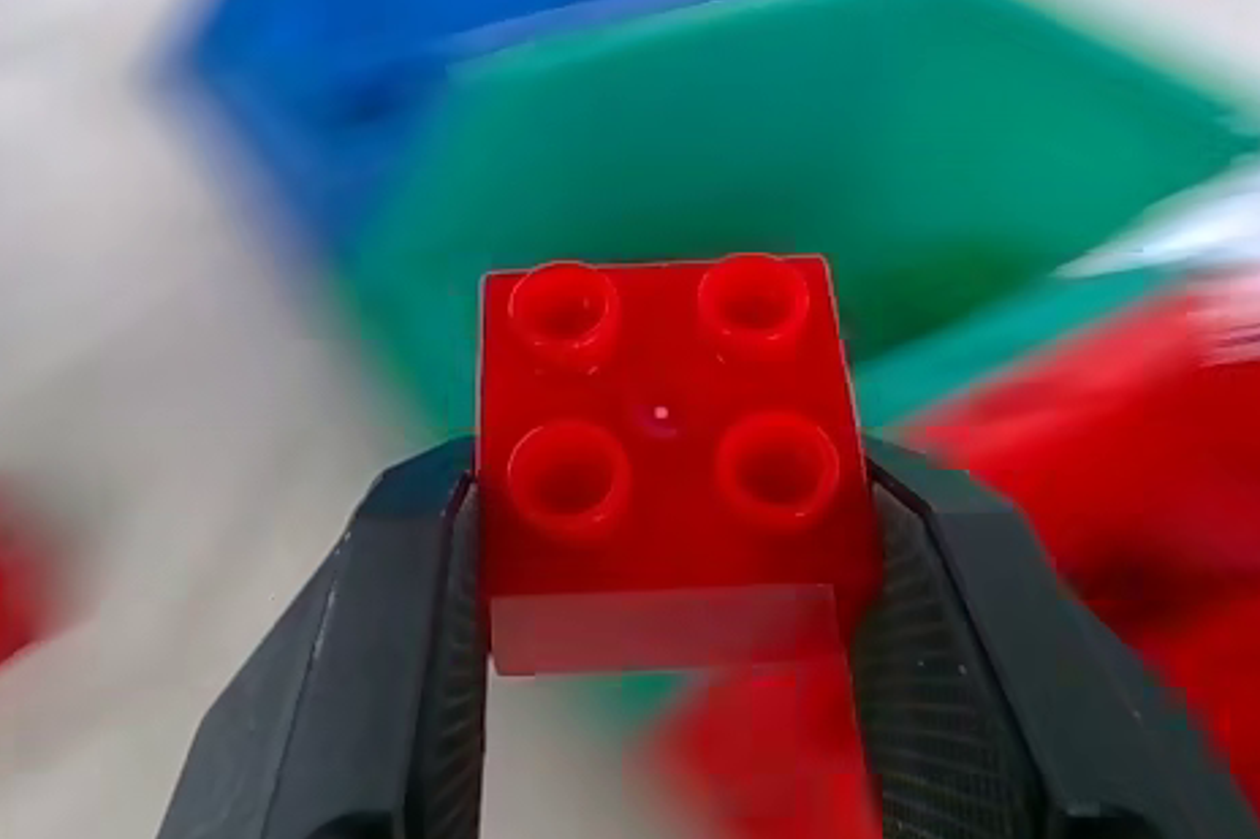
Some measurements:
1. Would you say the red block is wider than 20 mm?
yep
